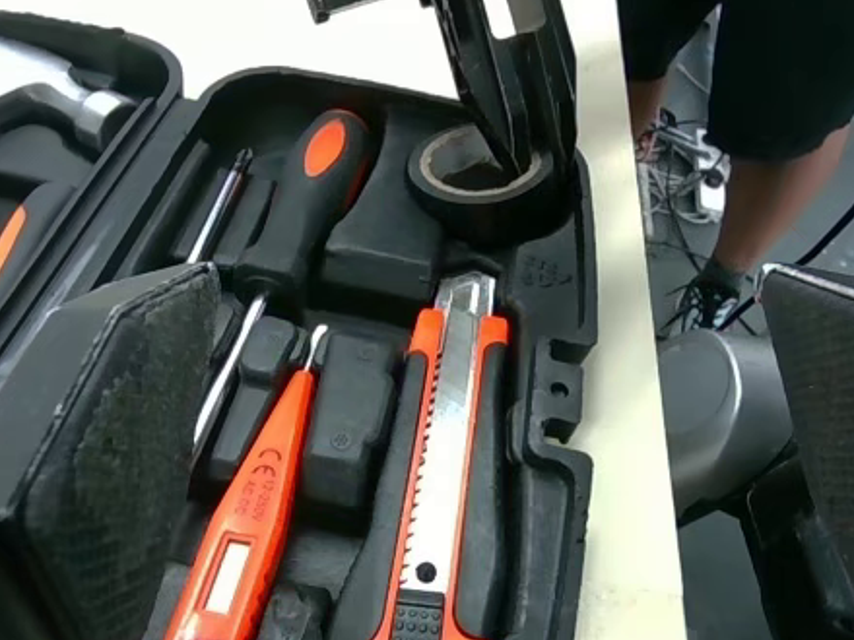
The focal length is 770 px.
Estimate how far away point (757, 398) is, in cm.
36.3
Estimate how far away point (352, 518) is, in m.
0.20
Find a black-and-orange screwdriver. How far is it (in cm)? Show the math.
Location: (210, 633)
Edge pixels: (199, 553), (271, 581)
Apparent size = √((271 - 199)² + (581 - 553)²) = 77 px
Real size ≈ 1.8 cm
Distance from the camera = focal length · real size / apparent size = 770 · 1.8 / 77 = 18.0 cm
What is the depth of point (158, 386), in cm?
7.6
